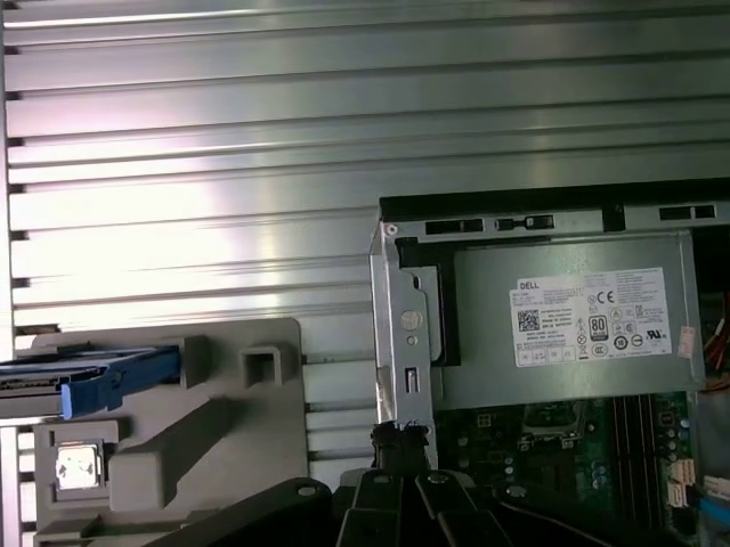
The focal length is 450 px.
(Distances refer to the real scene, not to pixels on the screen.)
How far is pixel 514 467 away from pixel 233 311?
258mm

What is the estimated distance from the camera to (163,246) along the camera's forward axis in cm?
37.5

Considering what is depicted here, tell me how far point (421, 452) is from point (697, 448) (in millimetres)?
346

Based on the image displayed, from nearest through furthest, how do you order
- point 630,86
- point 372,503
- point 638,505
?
1. point 372,503
2. point 638,505
3. point 630,86

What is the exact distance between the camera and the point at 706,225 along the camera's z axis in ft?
0.70

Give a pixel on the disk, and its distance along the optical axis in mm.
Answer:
(97, 380), 223 mm

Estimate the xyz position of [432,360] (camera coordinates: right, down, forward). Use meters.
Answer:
(0.031, 0.037, 0.204)

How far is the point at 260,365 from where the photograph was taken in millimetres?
347

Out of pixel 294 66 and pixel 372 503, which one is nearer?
pixel 372 503

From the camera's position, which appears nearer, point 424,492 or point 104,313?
point 424,492

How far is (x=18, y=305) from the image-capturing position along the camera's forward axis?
0.37 meters

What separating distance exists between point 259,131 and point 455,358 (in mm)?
270

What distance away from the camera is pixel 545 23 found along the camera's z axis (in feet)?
1.27

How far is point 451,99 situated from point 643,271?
9.08 inches

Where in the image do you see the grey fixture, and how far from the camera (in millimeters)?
(171, 456), 242 millimeters

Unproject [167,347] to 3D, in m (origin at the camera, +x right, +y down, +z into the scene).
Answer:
(-0.143, 0.049, 0.324)

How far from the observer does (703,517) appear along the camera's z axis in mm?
353

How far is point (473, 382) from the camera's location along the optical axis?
0.22 m

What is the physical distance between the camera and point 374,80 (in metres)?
0.38
